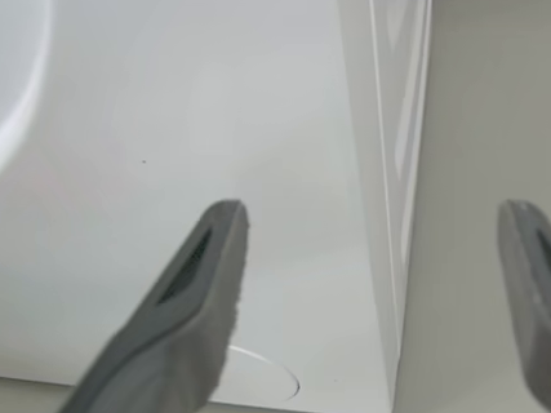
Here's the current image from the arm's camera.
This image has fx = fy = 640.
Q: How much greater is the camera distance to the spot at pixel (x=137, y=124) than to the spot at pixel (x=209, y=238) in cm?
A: Looks like 13.3 cm.
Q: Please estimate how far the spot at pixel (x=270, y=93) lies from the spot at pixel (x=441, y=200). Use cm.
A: 40.5 cm
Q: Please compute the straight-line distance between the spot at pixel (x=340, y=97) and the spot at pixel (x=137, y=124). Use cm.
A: Roughly 7.6 cm in a straight line.
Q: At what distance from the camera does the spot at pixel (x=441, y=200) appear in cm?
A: Somewhere near 58.3 cm.
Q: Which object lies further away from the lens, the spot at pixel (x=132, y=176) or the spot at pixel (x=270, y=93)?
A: That's the spot at pixel (x=132, y=176).
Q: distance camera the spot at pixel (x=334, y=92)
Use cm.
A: Maybe 20.5 cm.
